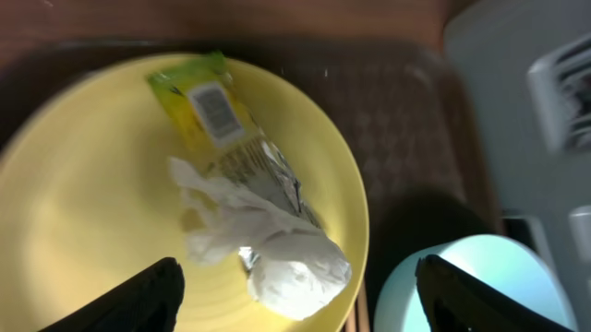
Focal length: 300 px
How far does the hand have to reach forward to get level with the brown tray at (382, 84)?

161mm more.

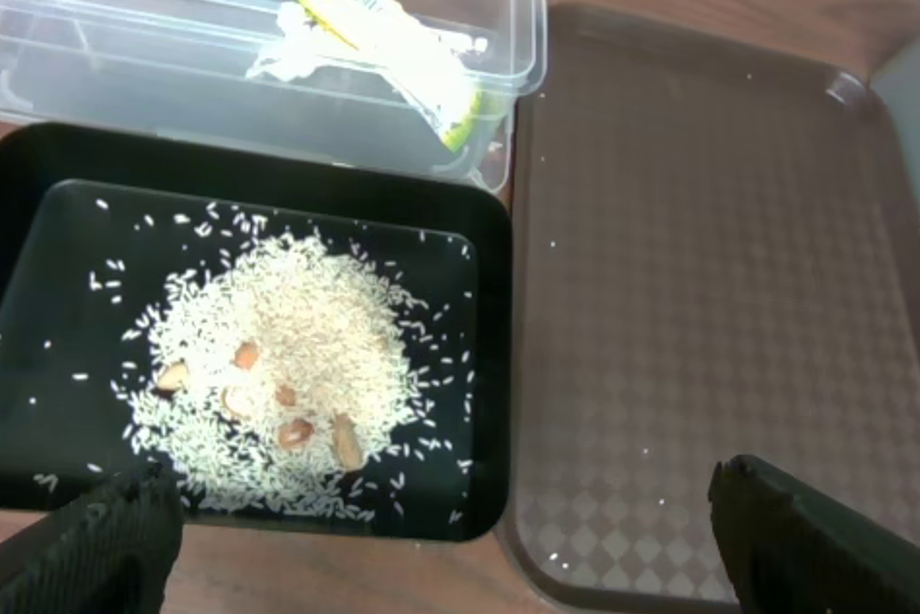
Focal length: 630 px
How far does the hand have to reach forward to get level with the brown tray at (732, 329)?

268mm more.

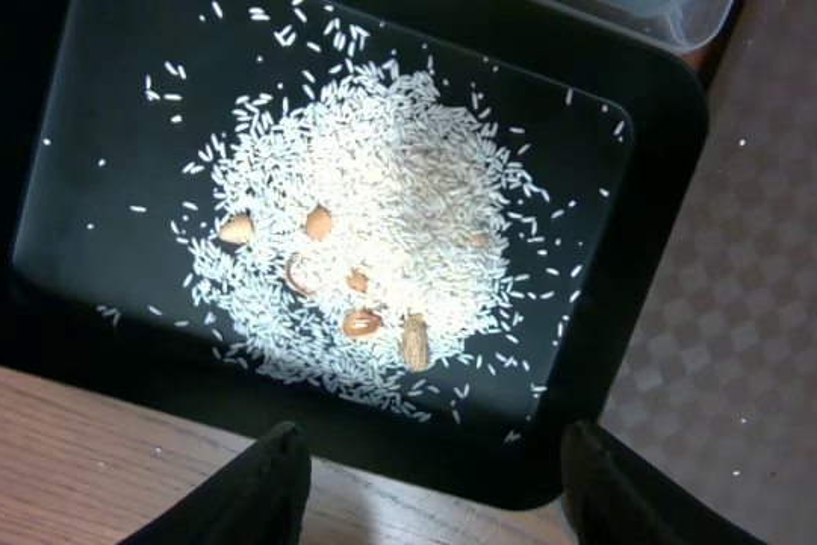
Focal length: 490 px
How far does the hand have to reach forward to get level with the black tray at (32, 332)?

105mm more.

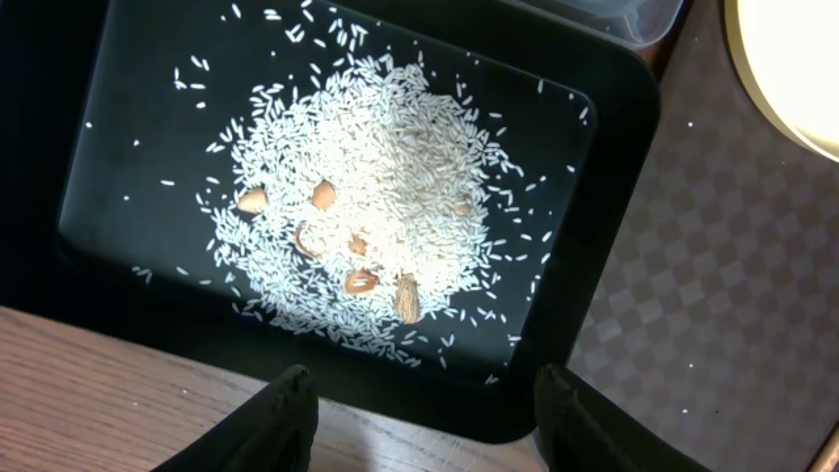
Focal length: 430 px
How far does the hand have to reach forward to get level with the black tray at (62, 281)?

108mm more.

